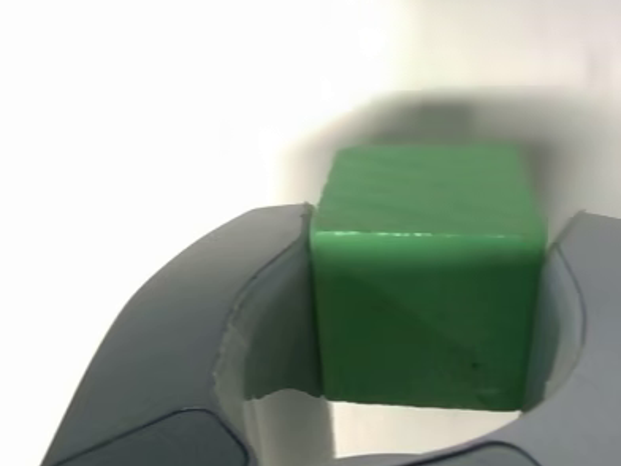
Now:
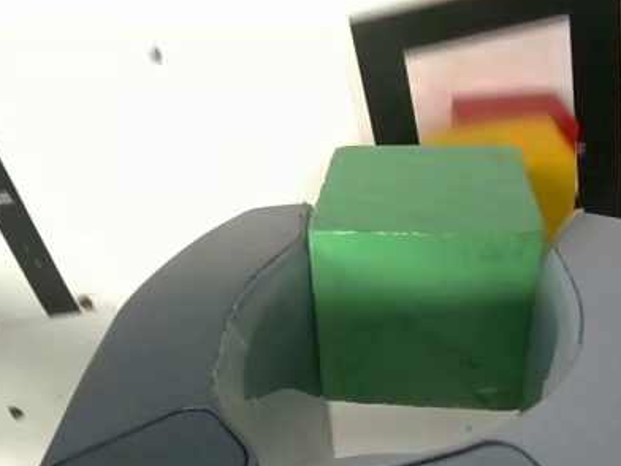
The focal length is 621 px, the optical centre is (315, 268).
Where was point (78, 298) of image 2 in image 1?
out of view
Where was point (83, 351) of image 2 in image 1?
out of view
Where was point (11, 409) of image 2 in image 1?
out of view
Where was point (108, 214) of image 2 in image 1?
out of view
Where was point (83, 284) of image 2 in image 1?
out of view
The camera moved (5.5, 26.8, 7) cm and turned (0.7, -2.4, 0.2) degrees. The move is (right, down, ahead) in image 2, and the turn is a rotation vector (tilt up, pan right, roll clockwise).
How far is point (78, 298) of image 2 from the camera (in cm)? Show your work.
Same point in image 1: out of view, so can't triangulate
Depth by eye: about 32.1 cm
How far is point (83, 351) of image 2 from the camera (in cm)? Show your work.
Same point in image 1: out of view, so can't triangulate
Depth by eye: about 33.9 cm
